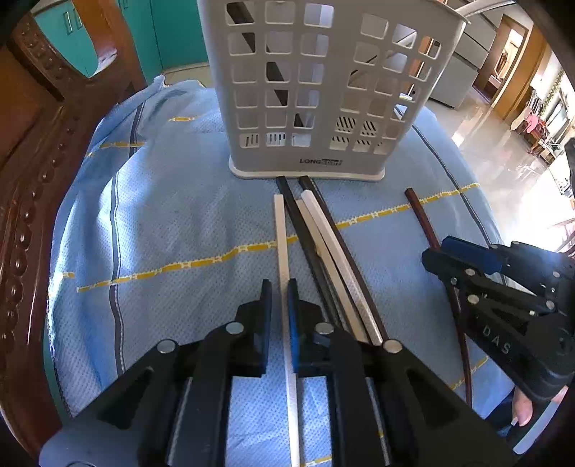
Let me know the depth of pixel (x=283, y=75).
10.0 centimetres.

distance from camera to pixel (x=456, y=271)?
10.5 centimetres.

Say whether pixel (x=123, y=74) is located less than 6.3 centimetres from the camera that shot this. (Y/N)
N.

